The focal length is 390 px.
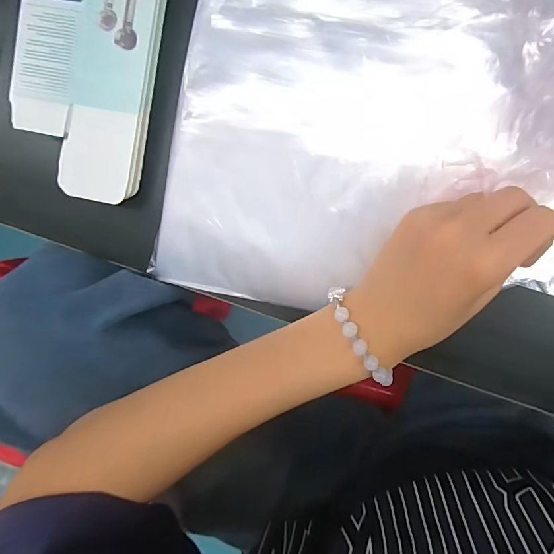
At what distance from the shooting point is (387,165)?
24.5cm

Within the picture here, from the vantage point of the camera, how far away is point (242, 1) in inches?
10.93

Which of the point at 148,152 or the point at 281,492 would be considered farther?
the point at 281,492

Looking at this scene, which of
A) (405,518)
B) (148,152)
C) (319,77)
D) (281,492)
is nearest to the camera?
(319,77)

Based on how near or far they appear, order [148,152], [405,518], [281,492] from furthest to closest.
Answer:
[281,492]
[148,152]
[405,518]

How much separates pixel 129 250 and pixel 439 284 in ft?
0.87

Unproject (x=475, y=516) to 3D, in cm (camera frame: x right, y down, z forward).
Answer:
(14.3, 16.8, 27.4)

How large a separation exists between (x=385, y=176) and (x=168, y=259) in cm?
18.6

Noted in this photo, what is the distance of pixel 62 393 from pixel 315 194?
208mm

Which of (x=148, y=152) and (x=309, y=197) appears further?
(x=148, y=152)

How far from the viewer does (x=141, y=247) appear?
1.132 feet

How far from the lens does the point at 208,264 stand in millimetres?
317

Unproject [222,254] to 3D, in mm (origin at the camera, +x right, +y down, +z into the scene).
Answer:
(-39, -20, 311)

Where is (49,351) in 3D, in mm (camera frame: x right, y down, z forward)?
(-134, 42, 266)

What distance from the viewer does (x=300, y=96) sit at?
10.22 inches

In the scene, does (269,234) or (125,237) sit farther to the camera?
(125,237)

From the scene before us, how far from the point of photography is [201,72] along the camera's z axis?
0.29 m

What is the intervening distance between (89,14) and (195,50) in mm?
93

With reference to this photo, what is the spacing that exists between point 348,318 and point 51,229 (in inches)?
11.17

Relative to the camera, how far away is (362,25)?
249mm

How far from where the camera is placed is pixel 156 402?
10.39 inches

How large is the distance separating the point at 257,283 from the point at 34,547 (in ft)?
0.60

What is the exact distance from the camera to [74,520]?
237 mm
